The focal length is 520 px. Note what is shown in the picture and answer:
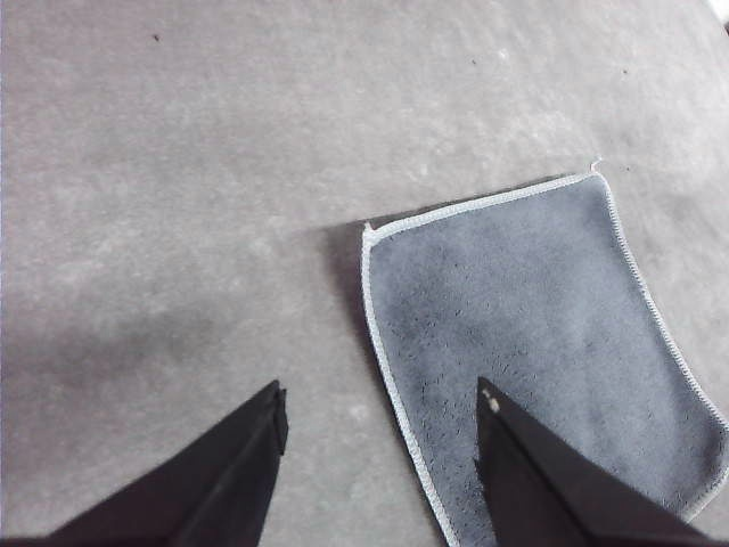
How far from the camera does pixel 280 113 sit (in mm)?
276

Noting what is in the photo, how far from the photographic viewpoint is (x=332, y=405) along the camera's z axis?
0.234 metres

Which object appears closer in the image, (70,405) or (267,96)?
(70,405)

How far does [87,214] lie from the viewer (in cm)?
20.7

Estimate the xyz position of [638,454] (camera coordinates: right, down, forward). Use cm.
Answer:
(16.0, 11.2, 32.1)

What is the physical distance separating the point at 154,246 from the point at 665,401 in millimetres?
339

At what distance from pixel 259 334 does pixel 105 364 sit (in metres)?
0.060

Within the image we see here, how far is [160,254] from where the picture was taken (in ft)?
0.711

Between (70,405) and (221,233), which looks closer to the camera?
(70,405)

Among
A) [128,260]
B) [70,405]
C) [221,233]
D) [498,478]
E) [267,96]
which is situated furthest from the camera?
[267,96]

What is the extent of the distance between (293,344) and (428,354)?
0.075 meters

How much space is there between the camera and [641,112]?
51.7 cm

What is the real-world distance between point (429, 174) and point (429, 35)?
0.120 m

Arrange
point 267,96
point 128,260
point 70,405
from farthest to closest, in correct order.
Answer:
point 267,96, point 128,260, point 70,405

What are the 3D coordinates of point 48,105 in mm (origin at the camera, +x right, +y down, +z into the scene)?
(-136, -69, 214)

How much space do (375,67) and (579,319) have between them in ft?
0.689

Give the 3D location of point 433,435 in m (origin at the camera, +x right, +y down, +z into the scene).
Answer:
(0.027, 0.080, 0.253)

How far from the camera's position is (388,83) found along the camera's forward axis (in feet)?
1.083

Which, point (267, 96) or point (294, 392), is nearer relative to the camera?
point (294, 392)

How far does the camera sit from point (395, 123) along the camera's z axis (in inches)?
12.62

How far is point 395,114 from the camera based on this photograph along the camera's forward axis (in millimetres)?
324

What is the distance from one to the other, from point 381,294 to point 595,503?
19.5 centimetres

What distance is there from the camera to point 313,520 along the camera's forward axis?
212 mm
